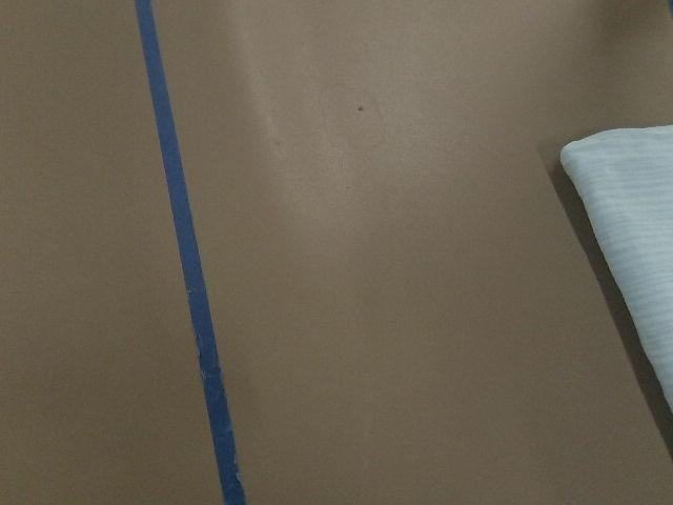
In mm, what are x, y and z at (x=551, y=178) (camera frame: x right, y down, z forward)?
(142, -51, 323)

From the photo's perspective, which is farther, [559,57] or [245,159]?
[559,57]

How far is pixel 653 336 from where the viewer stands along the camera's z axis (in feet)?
0.924

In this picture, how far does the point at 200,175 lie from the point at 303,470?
17.3 cm

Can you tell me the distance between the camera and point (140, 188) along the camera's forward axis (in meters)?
0.279

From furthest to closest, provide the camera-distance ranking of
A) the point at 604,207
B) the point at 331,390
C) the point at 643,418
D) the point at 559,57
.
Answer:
the point at 559,57, the point at 604,207, the point at 643,418, the point at 331,390

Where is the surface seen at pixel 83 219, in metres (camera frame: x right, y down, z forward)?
(-0.139, -0.020, 0.269)

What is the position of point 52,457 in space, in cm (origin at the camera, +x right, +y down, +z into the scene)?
(-13.5, 9.6, 23.1)

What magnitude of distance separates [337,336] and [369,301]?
1.08 inches

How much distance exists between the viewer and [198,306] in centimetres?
26.3

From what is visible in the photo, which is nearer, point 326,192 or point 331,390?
point 331,390

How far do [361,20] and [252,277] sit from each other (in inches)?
7.90

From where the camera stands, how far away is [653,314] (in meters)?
0.284

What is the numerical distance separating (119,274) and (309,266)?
0.336 feet

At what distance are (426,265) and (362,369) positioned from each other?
7.3cm

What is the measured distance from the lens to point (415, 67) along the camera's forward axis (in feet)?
1.104

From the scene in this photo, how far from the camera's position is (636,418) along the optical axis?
27.9 cm

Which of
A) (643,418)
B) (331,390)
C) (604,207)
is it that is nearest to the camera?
(331,390)

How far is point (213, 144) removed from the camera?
0.967 ft

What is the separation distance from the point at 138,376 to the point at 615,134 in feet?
1.103

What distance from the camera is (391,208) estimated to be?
29.8 centimetres

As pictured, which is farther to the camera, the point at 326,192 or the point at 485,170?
the point at 485,170

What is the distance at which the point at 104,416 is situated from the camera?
240 millimetres
